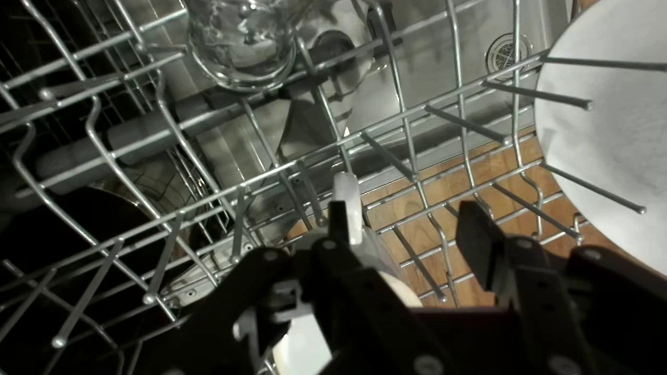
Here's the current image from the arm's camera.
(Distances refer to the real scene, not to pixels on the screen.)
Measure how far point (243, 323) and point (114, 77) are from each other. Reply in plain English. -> ~19.1 centimeters
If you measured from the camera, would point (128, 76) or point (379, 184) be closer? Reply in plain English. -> It's point (128, 76).
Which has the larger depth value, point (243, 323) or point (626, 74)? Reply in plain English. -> The farther one is point (626, 74).
